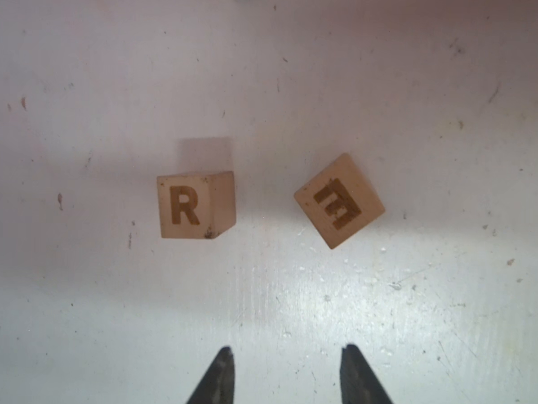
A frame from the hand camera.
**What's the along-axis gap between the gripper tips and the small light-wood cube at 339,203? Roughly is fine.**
2 inches.

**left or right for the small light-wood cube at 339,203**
Right.

